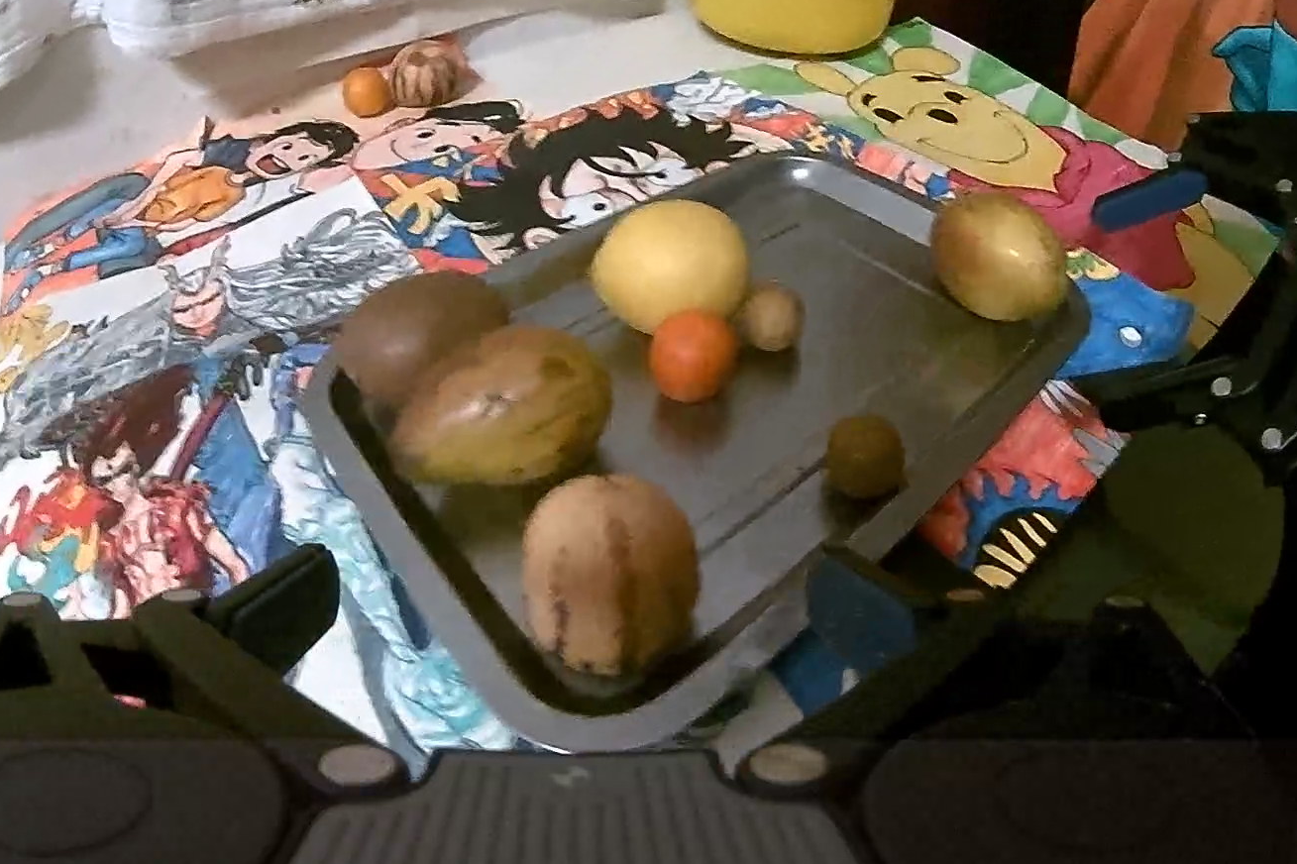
**Is the part of the metal tray near x=888, y=345 lost if only the right half of the frame is kept?**
no

**To slide the metal tray near x=888, y=345 to the nearest side edge of the photo, which way should it move, left or right?**
right

